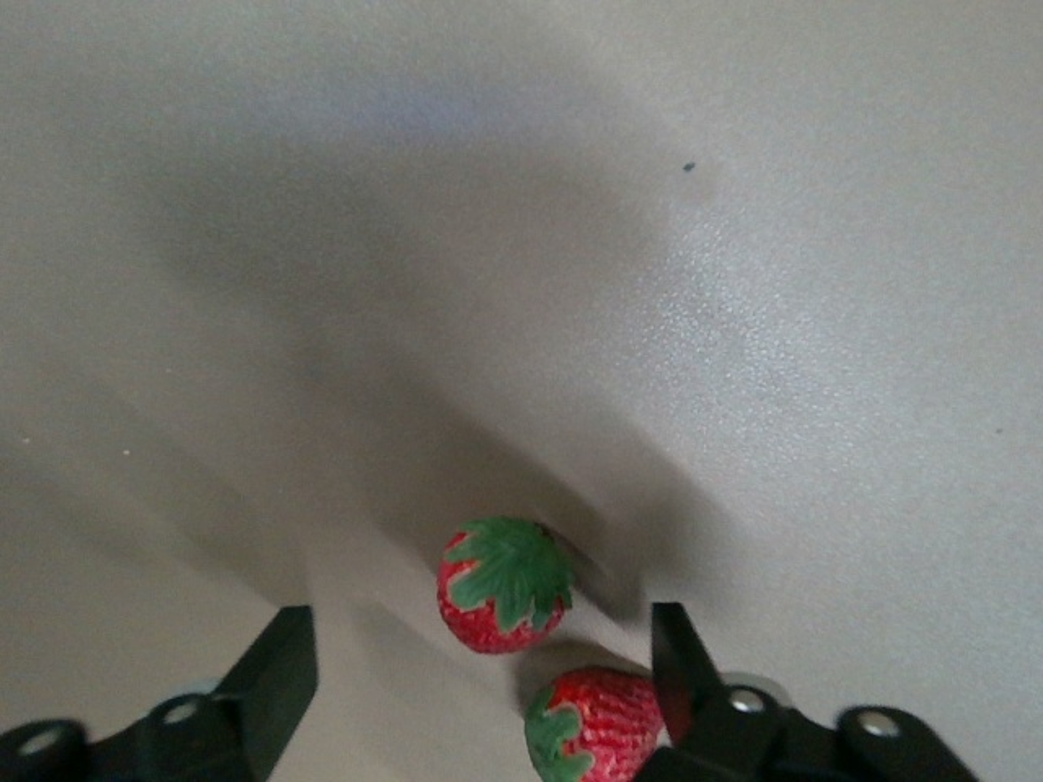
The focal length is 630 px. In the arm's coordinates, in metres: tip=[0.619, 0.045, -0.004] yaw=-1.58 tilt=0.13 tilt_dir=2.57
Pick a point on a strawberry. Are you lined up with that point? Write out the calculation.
Strawberry: at (502, 584)
Going straight down, the gripper lands at: (484, 622)
Offset right in the image: about 0.007 m
Offset up in the image: about 0.022 m
Image right, in the arm's axes = (cos(yaw), sin(yaw)) = (cos(-1.58), sin(-1.58)) = (-0.009, -1.000)
Image up, in the arm's axes = (-sin(yaw), cos(yaw)) = (1.000, -0.009)
Move = offset right * image right + offset up * image up = 0.007 * (-0.009, -1.000) + 0.022 * (1.000, -0.009) = (0.022, -0.007) m
New position = tip + move = (0.619, 0.045) + (0.022, -0.007) = (0.641, 0.038) m
Distance to move = sqrt(0.022^2 + (-0.007)^2) = 0.023 m
Lined up (within 0.02 m)? 0.023 >= 0.02, so no
